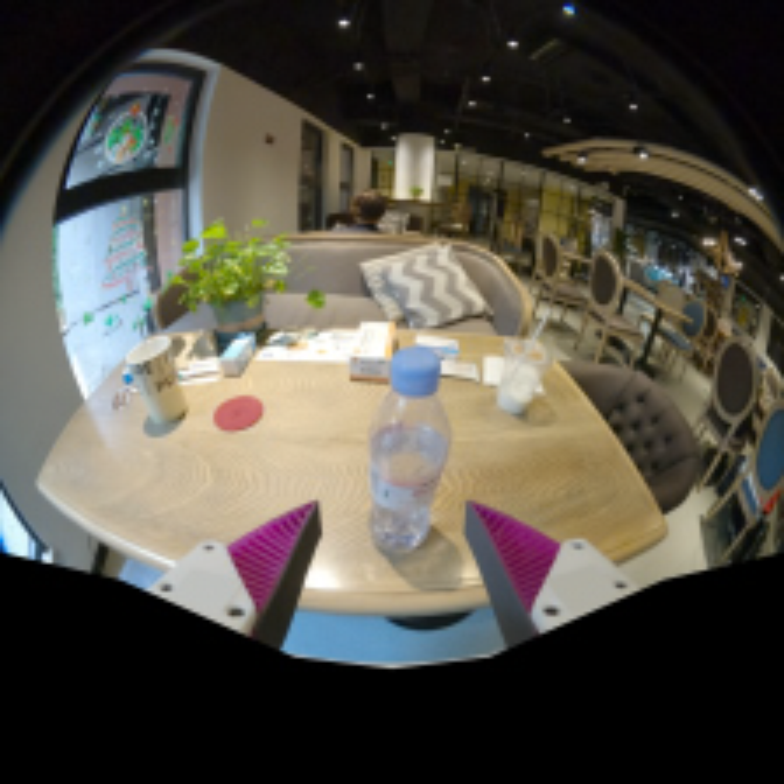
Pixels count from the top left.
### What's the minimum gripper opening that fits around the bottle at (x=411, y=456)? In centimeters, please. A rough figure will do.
About 6 centimeters.

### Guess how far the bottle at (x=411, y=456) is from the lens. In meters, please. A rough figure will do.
About 0.21 meters.

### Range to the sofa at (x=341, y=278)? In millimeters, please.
About 1552 millimeters.

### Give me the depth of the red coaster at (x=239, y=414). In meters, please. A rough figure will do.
About 0.46 meters.

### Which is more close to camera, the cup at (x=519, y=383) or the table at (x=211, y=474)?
The table.

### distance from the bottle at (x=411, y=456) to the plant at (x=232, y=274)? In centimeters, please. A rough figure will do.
About 56 centimeters.

